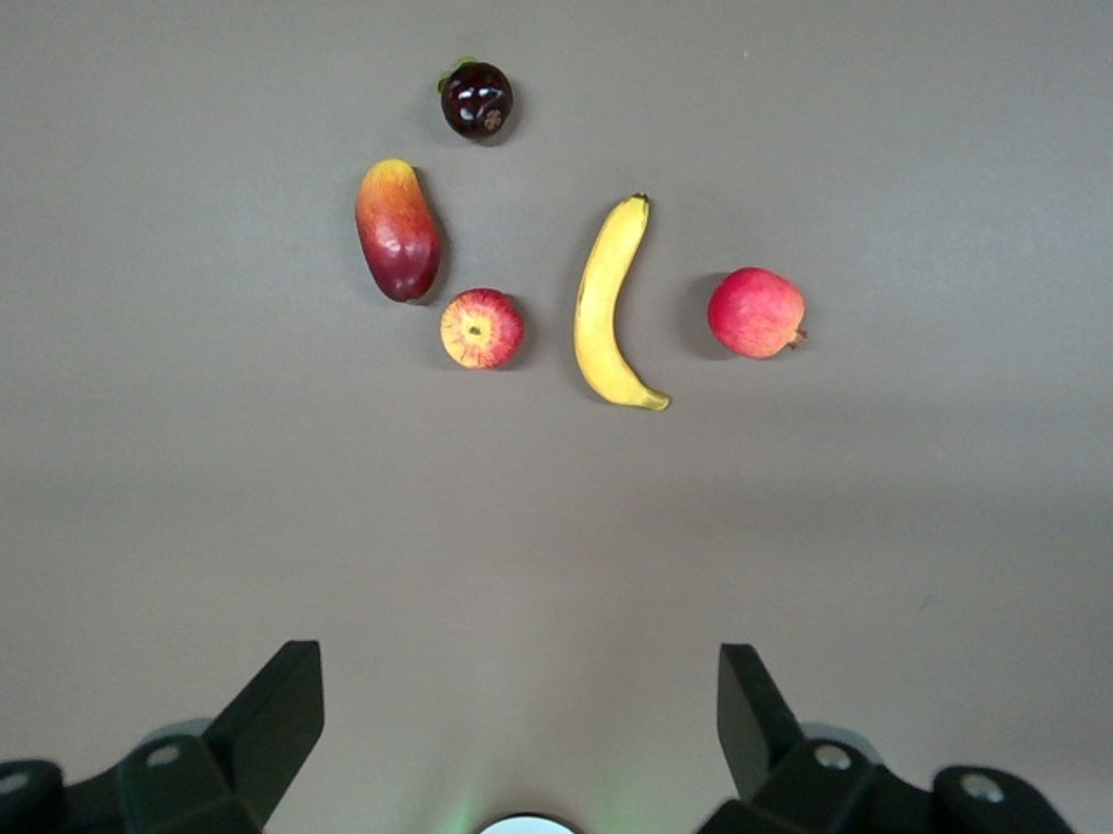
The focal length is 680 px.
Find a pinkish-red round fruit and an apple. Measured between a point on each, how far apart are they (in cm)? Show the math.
Pinkish-red round fruit: at (755, 311), depth ≈ 55.0 cm
Apple: at (480, 322), depth ≈ 57.2 cm
Offset across the image ≈ 22.7 cm
Depth offset = 57.2 - 55.0 = 2.2 cm
Straight-line distance = √(offset across the image² + depth offset²) = √(22.7² + 2.2²) = 22.8 cm
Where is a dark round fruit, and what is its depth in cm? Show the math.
Location: (477, 96)
Edges: (442, 99), (512, 99)
Size in the image = 512 - 442 = 70 px
Actual size ≈ 5.8 cm
Distance = focal length × actual size / size in the image = 680 × 5.8 / 70 = 56.3 cm
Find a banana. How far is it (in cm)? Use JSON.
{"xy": [604, 369], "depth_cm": 59.9}
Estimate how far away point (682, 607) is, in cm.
67.1
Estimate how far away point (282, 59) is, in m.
0.603
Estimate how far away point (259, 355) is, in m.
0.652
